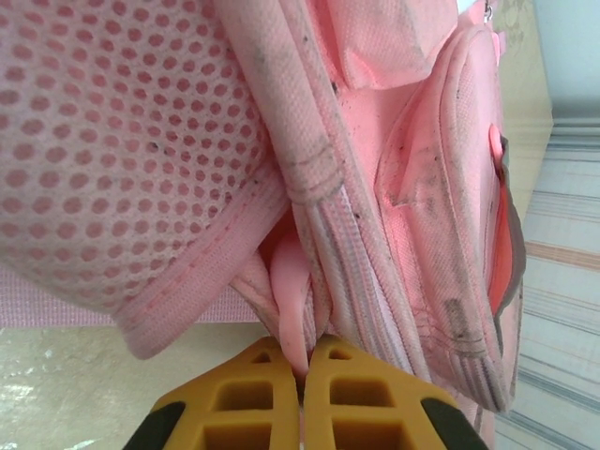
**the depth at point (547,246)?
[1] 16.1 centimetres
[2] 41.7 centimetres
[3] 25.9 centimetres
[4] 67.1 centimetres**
4

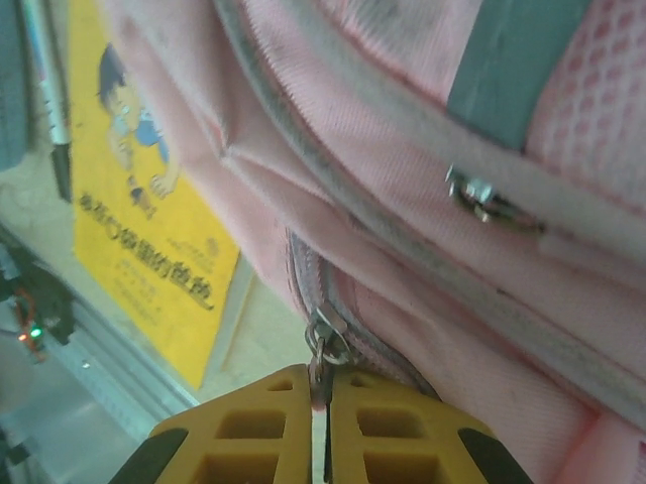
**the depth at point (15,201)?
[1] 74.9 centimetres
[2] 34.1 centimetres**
2

